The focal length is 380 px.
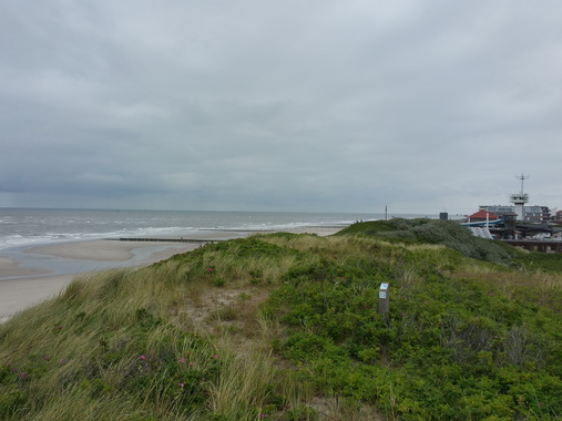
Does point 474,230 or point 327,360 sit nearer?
point 327,360

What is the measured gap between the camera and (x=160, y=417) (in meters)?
3.51

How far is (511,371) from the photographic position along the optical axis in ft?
14.8

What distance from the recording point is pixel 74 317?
636 cm

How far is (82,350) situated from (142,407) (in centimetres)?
169

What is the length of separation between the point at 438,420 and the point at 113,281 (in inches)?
309

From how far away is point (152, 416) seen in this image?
3.44m

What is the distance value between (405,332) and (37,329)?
5.79 meters

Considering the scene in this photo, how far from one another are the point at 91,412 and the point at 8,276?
2084 cm

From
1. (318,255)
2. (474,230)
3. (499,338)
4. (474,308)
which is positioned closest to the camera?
(499,338)

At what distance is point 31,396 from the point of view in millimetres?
3660

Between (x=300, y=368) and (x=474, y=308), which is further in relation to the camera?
(x=474, y=308)

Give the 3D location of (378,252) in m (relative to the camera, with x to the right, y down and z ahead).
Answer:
(3.97, 1.73, 16.22)

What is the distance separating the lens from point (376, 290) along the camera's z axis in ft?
25.3

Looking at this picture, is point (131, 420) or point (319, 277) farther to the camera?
point (319, 277)

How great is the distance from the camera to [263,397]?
3940 millimetres

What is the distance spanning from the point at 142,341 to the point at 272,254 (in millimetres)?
8051

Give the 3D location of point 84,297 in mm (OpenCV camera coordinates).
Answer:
(-4251, 1892, 8018)

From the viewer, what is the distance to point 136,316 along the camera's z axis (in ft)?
20.6

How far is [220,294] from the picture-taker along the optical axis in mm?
8383

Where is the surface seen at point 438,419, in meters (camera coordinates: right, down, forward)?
(1.43, 1.91, 3.65)

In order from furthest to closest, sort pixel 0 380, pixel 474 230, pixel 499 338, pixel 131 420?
pixel 474 230 > pixel 499 338 > pixel 0 380 > pixel 131 420

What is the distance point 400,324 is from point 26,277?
67.2 ft
